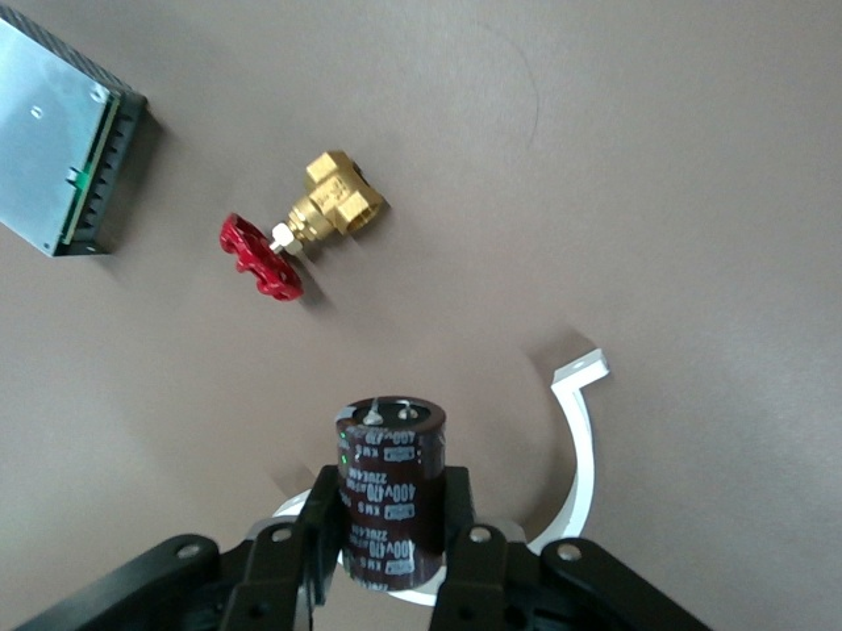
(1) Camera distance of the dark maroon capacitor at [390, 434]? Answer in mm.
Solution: 129 mm.
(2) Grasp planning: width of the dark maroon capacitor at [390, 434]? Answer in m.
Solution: Maybe 0.028 m.
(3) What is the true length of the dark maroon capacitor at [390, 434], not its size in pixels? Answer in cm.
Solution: 5.1 cm or so.
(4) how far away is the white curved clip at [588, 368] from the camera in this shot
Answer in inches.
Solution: I'd estimate 9.0 in.
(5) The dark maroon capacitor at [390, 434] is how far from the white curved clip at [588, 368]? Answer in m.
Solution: They're about 0.129 m apart.
